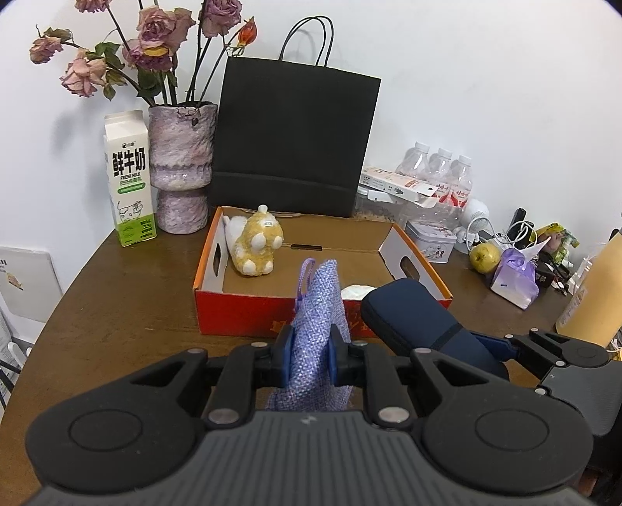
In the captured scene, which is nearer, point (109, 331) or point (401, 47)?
point (109, 331)

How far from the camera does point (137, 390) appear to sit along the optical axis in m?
0.06

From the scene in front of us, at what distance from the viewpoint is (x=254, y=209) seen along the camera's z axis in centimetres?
50.3

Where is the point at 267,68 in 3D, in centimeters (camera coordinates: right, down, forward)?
(-6.7, -30.2, 38.3)

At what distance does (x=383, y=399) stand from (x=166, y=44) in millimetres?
430

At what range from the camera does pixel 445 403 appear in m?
0.06

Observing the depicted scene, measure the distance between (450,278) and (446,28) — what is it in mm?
549

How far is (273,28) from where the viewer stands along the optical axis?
41.7 centimetres

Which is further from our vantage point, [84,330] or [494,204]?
[494,204]

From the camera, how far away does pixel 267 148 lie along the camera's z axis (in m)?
0.45

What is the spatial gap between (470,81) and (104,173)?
33.97 inches

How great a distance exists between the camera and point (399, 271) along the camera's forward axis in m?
0.49

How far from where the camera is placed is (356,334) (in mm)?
363

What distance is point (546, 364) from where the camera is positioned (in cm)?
13.8

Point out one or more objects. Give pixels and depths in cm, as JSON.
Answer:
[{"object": "purple woven pouch", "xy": [317, 311], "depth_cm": 13.7}, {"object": "brown table", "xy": [117, 304], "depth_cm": 33.9}]

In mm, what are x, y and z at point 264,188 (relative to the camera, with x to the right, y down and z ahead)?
(-77, -124, 486)

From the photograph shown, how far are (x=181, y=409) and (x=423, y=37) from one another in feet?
2.24
